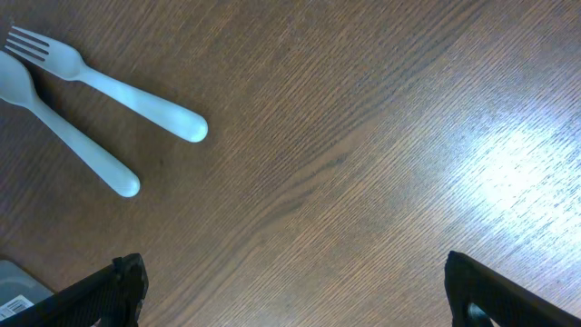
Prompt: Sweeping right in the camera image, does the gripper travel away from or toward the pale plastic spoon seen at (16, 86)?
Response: Away from

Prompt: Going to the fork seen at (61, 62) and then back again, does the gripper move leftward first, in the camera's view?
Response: Yes

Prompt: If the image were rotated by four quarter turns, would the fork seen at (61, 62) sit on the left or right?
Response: Left

